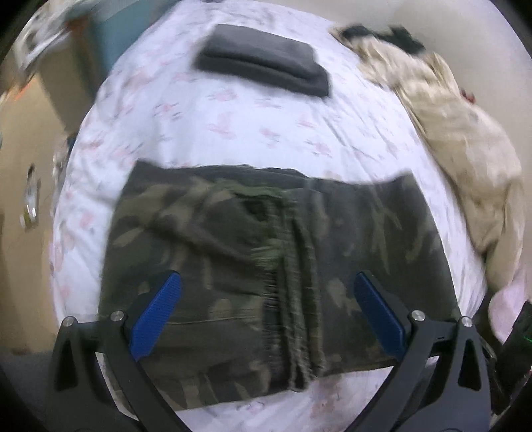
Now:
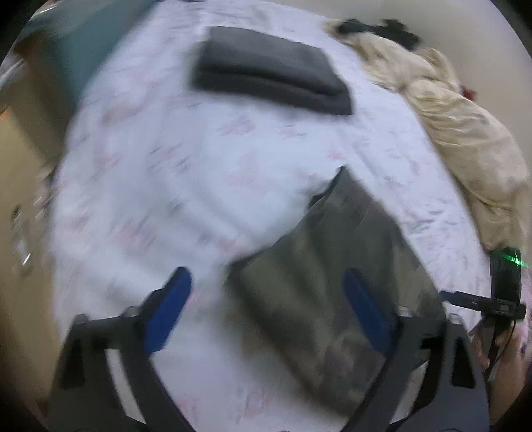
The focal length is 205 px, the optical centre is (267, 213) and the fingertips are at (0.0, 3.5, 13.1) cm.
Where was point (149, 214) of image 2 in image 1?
[143, 143]
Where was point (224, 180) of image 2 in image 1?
[203, 128]
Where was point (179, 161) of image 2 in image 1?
[174, 113]
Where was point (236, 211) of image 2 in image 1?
[207, 148]
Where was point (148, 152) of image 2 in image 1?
[153, 106]
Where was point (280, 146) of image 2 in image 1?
[254, 111]
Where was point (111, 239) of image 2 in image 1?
[112, 156]
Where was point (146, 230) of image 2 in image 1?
[138, 151]
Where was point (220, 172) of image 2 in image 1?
[202, 122]
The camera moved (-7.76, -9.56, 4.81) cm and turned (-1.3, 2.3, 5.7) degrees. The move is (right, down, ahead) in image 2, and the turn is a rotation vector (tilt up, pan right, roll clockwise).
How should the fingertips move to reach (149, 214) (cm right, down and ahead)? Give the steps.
Match in image 1: (143, 143)
Lens distortion: too large to triangulate
Depth: about 20.4 cm
Right of the camera: about -13.2 cm
Down from the camera: about 0.1 cm
From the fingertips = (right, down, depth) - fingertips = (-13.2, 0.1, 20.4) - (0.0, 3.5, 13.1) = (-13.2, -3.4, 7.3) cm
Between the fingers? no
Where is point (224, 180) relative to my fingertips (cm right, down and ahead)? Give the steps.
Match in image 1: (203, 128)
Lens distortion: too large to triangulate
Depth: about 25.1 cm
Right of the camera = (x - centre x) * depth / focal length = (224 - 267) * 25.1 / 205 = -5.3 cm
Down from the camera = (y - centre y) * depth / focal length = (180 - 213) * 25.1 / 205 = -4.0 cm
From the fingertips = (right, down, depth) - fingertips = (-5.3, -4.0, 25.1) - (0.0, 3.5, 13.1) = (-5.3, -7.5, 12.0) cm
Between the fingers? no
